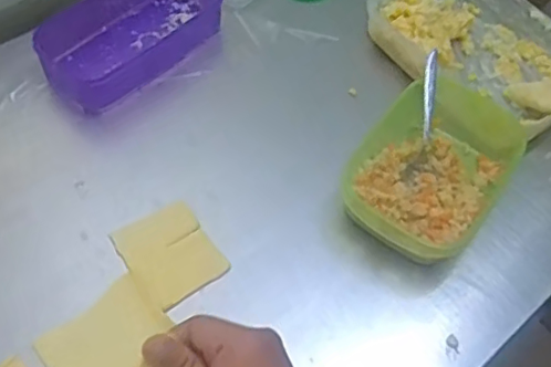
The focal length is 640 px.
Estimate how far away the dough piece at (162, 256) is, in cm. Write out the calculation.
Opposite edges: (148, 215), (197, 291)
True size ≈ 8.4 cm
Apparent size = √((197 - 148)² + (291 - 215)²) = 90 px
Depth = focal length × true size / apparent size = 640 × 8.4 / 90 = 59.7 cm
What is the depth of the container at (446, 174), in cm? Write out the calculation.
Opposite edges: (478, 92), (382, 242)
True size ≈ 17.8 cm
Apparent size = √((478 - 382)² + (242 - 92)²) = 178 px
Depth = focal length × true size / apparent size = 640 × 17.8 / 178 = 64.0 cm
